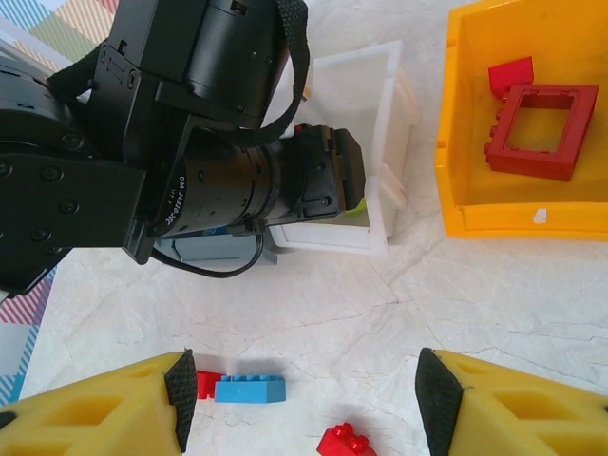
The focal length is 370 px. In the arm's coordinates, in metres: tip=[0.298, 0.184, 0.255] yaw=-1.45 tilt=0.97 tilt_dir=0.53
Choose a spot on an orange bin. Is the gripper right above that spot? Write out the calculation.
Orange bin: at (456, 171)
Spot straight below the gripper: (463, 380)
Error right in the picture ≈ 0.027 m
Error up in the picture ≈ 0.149 m
Picture right, in the arm's axes = (cos(yaw), sin(yaw)) = (cos(-1.45), sin(-1.45)) = (0.121, -0.993)
Picture up, in the arm's axes = (-sin(yaw), cos(yaw)) = (0.993, 0.121)
Move = error right * picture right + error up * picture up = 0.027 * (0.121, -0.993) + 0.149 * (0.993, 0.121) = (0.151, -0.009) m
New position = tip + move = (0.298, 0.184) + (0.151, -0.009) = (0.449, 0.175) m
Distance to move = sqrt(0.151^2 + (-0.009)^2) = 0.151 m
Lined up (within 0.02 m)? 0.151 >= 0.02, so no
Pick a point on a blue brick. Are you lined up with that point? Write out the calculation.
Blue brick: at (249, 389)
Spot straight below the gripper: (463, 380)
Error right in the picture ≈ -0.185 m
Error up in the picture ≈ -0.005 m
Picture right, in the arm's axes = (cos(yaw), sin(yaw)) = (cos(-1.45), sin(-1.45)) = (0.121, -0.993)
Picture up, in the arm's axes = (-sin(yaw), cos(yaw)) = (0.993, 0.121)
Move = error right * picture right + error up * picture up = -0.185 * (0.121, -0.993) + (-0.005) * (0.993, 0.121) = (-0.027, 0.183) m
New position = tip + move = (0.298, 0.184) + (-0.027, 0.183) = (0.271, 0.367) m
Distance to move = sqrt((-0.027)^2 + 0.183^2) = 0.185 m
Lined up (within 0.02 m)? 0.185 >= 0.02, so no
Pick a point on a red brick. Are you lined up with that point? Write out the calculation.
Red brick: at (511, 72)
Spot straight below the gripper: (463, 380)
Error right in the picture ≈ 0.082 m
Error up in the picture ≈ 0.235 m
Picture right, in the arm's axes = (cos(yaw), sin(yaw)) = (cos(-1.45), sin(-1.45)) = (0.121, -0.993)
Picture up, in the arm's axes = (-sin(yaw), cos(yaw)) = (0.993, 0.121)
Move = error right * picture right + error up * picture up = 0.082 * (0.121, -0.993) + 0.235 * (0.993, 0.121) = (0.243, -0.053) m
New position = tip + move = (0.298, 0.184) + (0.243, -0.053) = (0.541, 0.131) m
Distance to move = sqrt(0.243^2 + (-0.053)^2) = 0.249 m
Lined up (within 0.02 m)? 0.249 >= 0.02, so no
